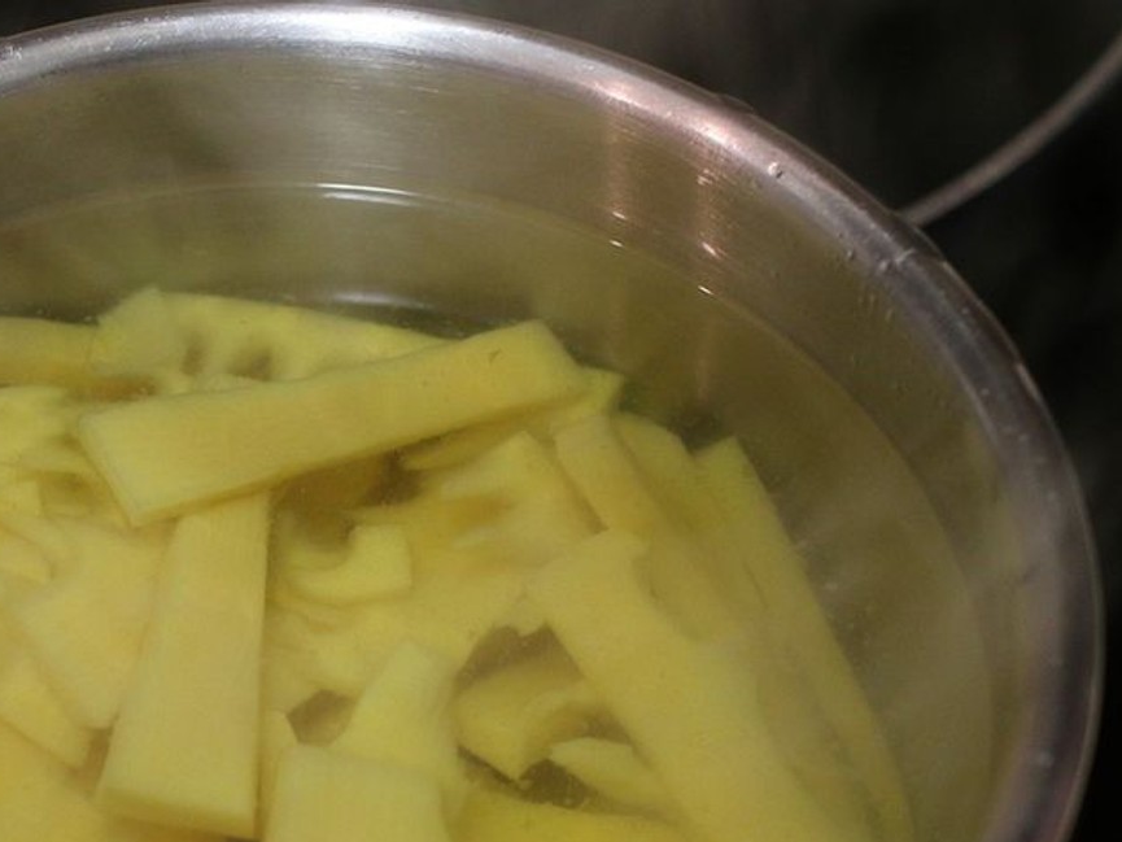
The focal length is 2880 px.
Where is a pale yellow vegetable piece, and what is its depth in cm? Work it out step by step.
Location: (315, 419)
Edge pixels: (99, 466), (571, 361)
Apparent size = √((571 − 99)² + (466 − 361)²) = 484 px
Physical size ≈ 5.3 cm
Depth = focal length × physical size / apparent size = 2880 × 5.3 / 484 = 31.5 cm
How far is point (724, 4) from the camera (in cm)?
40.6
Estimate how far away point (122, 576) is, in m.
0.309
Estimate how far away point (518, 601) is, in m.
0.314
